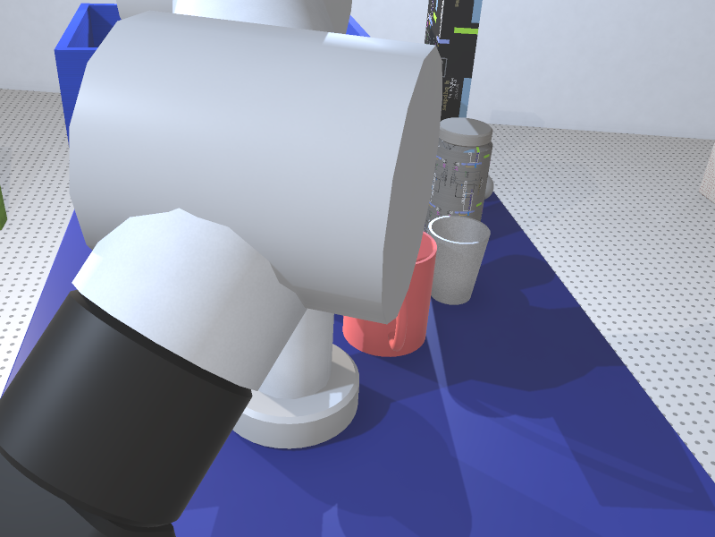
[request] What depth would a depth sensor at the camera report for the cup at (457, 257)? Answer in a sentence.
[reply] It's about 76.8 cm away.
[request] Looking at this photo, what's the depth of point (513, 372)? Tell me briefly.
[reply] Maybe 70.9 cm.
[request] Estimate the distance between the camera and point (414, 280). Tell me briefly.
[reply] Approximately 68.0 cm.
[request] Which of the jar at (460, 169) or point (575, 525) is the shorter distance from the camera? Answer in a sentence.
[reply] Point (575, 525) is closer to the camera.
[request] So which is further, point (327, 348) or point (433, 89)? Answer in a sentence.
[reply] I'd go with point (327, 348).
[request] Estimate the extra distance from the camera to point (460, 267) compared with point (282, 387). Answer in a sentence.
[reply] Depth difference is 17.7 cm.
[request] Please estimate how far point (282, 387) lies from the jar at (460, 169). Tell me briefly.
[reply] ~38.9 cm
